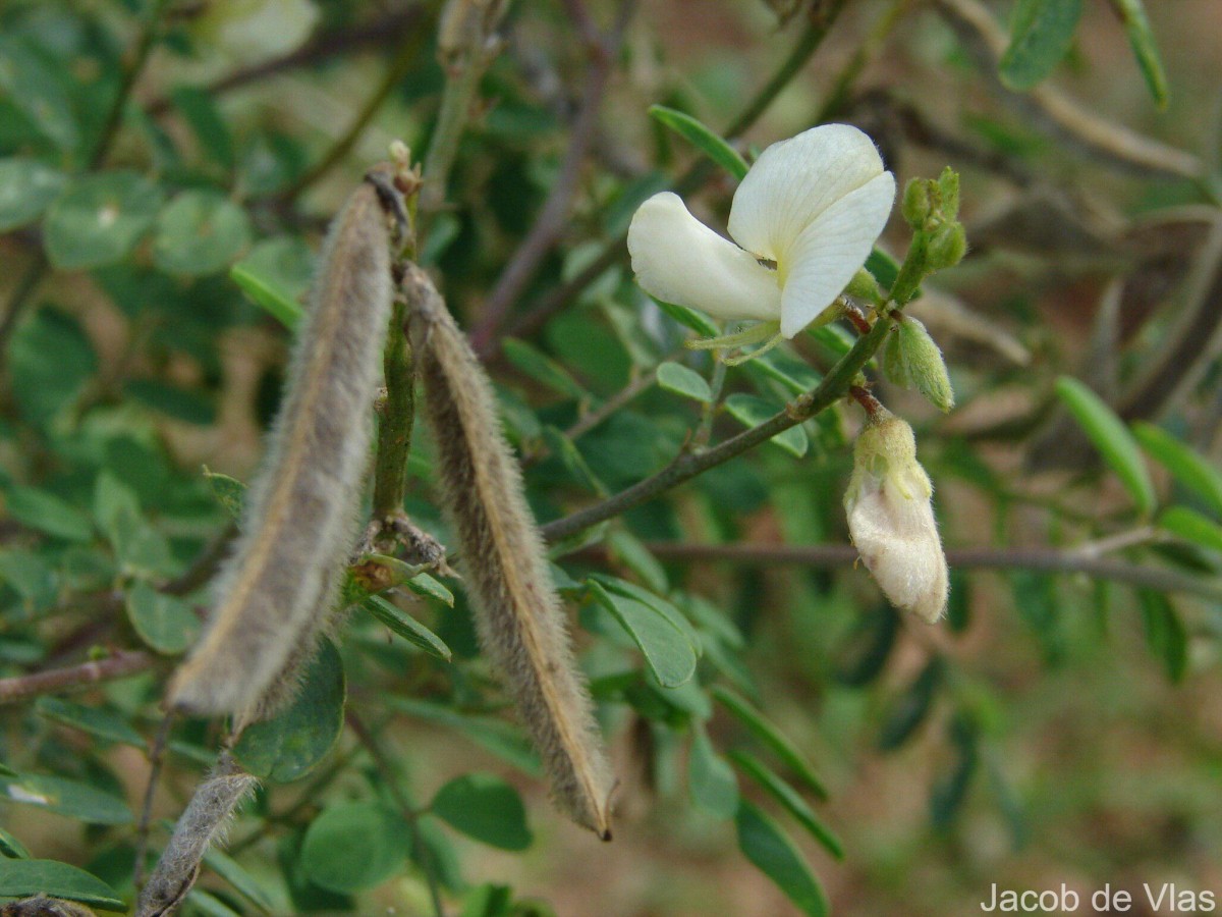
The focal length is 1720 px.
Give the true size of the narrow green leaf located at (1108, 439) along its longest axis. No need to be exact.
16 mm

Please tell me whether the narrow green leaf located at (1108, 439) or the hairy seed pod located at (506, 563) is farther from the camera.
the narrow green leaf

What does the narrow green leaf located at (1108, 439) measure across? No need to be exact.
4 mm

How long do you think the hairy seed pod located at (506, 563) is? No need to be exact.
41 mm

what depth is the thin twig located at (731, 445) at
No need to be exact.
122 mm

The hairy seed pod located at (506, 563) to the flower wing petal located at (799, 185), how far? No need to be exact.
33 mm

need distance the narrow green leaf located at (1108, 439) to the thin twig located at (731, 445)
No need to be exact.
62 mm

